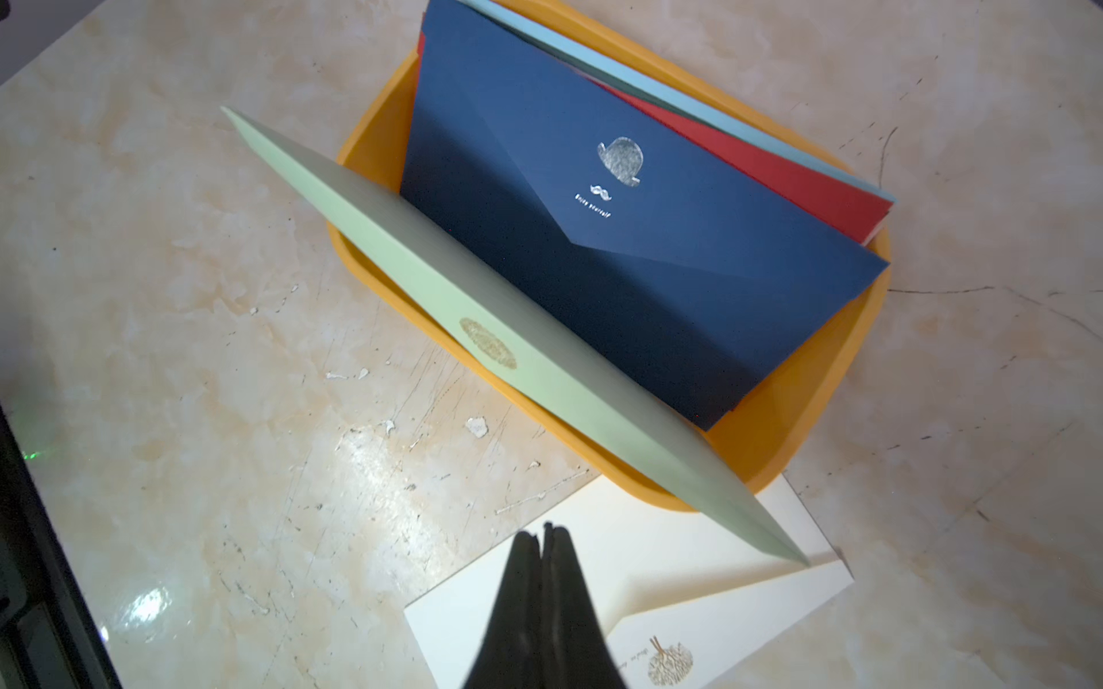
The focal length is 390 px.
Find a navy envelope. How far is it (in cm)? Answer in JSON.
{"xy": [687, 271], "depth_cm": 17.0}
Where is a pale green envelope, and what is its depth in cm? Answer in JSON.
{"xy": [503, 328], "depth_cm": 11.8}
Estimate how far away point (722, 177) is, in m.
0.156
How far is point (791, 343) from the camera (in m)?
0.170
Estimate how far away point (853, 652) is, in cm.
20.0
